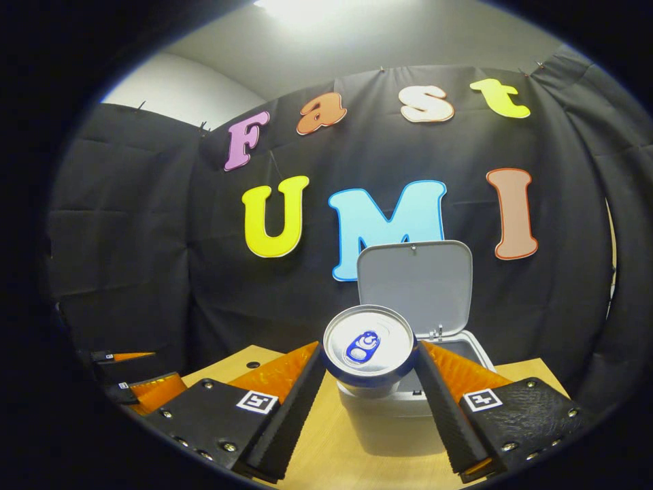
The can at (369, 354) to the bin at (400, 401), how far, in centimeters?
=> Somewhere around 13.4 centimeters.
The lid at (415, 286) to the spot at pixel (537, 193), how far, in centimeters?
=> Somewhere around 51.3 centimeters.
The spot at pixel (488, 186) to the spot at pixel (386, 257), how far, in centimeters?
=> Somewhere around 41.5 centimeters.
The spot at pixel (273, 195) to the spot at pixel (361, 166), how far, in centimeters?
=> Somewhere around 34.0 centimeters.
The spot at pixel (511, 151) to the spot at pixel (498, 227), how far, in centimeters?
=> Somewhere around 28.0 centimeters.
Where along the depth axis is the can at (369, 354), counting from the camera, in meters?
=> Roughly 0.120 meters from the viewpoint.
